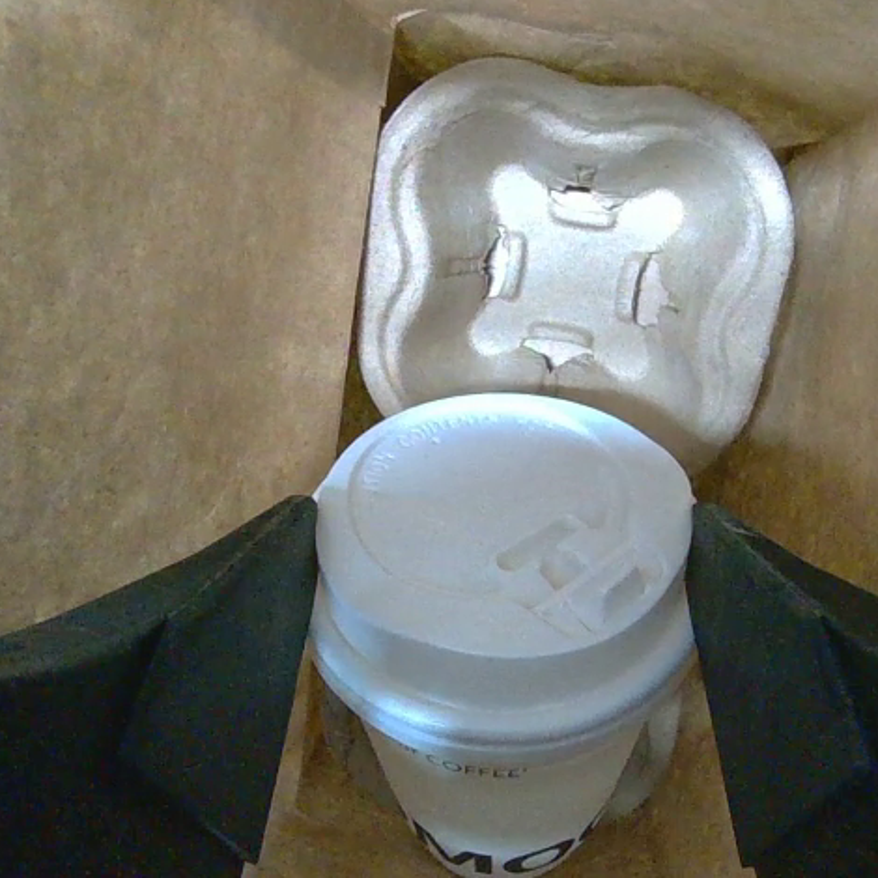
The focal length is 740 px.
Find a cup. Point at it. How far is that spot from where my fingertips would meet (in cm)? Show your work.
Where the fingertips would meet: pixel (500, 520), depth ~ 14.9 cm
Cup: pixel (503, 544), depth ~ 13.6 cm
Forward = object depth - fingertip depth = 13.6 - 14.9 = -1.3 cm
Right of the fingertips ~ 0.1 cm
Down from the fingertips ~ 0.3 cm
Distance = sqrt(forward**2 + right**2 + down**2) = sqrt((-1.3)**2 + 0.1**2 + 0.3**2) = 1.3 cm
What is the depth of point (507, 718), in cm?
12.2
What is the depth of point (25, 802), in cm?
6.0
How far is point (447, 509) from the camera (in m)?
0.142
